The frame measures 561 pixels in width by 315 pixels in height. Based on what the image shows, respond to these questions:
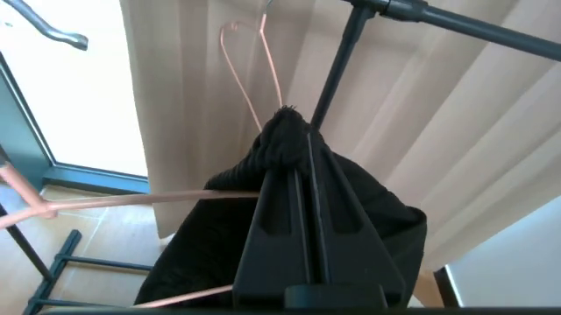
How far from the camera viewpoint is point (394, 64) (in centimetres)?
60.9

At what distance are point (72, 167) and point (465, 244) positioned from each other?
1.806 meters

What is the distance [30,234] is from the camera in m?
1.135

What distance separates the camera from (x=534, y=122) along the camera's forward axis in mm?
687

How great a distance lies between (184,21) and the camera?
57.0cm

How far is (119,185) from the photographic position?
4.362ft

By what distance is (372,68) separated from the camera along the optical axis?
0.621 metres

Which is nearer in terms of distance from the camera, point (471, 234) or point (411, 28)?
point (411, 28)

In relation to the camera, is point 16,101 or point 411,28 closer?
point 411,28

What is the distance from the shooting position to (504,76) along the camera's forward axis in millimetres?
603

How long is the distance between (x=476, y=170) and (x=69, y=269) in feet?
4.851

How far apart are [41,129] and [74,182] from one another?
0.264 meters

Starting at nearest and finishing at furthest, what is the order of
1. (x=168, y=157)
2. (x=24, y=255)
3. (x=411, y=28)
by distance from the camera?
(x=411, y=28), (x=168, y=157), (x=24, y=255)

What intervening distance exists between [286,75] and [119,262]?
1.028 meters

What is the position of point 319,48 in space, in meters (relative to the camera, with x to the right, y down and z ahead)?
(0.085, -0.226, 0.578)

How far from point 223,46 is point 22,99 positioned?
3.156ft

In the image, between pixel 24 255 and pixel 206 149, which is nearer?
pixel 206 149

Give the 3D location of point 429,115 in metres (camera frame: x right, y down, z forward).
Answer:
(0.380, -0.107, 0.702)

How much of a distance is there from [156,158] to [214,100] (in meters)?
0.315

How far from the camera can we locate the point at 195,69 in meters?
0.649

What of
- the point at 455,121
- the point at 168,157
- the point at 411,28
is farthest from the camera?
the point at 168,157

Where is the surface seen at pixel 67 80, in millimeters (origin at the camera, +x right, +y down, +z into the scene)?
(-741, -274, 981)

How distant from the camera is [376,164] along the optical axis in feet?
2.792
